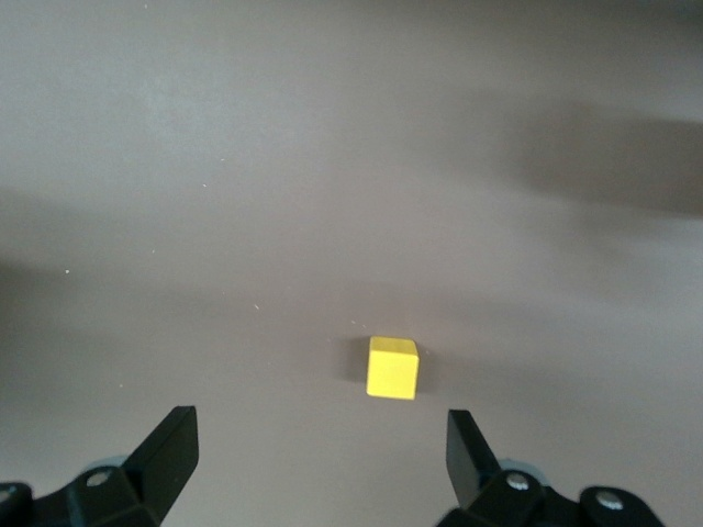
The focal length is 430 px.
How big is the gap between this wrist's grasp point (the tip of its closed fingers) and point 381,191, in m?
0.325

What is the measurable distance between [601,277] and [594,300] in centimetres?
2.6

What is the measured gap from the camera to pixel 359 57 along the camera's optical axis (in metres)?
0.433

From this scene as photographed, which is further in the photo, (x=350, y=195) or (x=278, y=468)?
(x=278, y=468)

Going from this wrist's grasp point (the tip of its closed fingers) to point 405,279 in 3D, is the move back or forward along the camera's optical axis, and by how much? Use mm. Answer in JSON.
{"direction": "forward", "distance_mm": 306}

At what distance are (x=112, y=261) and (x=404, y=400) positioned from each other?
1.214 feet

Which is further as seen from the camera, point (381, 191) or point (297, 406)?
point (297, 406)

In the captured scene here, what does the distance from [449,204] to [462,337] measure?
0.491 ft

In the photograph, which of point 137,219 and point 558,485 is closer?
point 137,219

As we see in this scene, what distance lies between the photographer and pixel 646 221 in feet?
1.479

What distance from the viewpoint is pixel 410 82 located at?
1.428ft

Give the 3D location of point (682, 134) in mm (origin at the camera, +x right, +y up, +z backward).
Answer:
(339, 135, -435)

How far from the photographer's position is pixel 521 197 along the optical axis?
451 mm

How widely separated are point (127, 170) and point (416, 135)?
31.4 cm

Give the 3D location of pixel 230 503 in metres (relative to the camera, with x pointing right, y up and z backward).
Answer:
(-0.156, -0.299, -0.529)

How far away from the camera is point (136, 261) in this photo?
0.477m

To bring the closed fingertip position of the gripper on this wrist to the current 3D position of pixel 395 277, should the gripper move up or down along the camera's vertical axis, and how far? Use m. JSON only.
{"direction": "up", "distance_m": 0.047}

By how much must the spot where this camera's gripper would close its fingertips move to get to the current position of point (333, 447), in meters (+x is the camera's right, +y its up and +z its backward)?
(-0.014, -0.159, -0.345)

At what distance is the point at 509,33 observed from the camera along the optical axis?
424 mm

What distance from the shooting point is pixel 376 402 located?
0.497m

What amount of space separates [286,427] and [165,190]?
1.004 feet

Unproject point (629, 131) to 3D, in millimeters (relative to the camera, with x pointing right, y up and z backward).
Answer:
(285, 139, -436)

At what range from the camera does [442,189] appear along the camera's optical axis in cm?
45.2

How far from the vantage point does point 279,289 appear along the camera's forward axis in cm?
47.7

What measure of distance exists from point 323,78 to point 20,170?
349mm
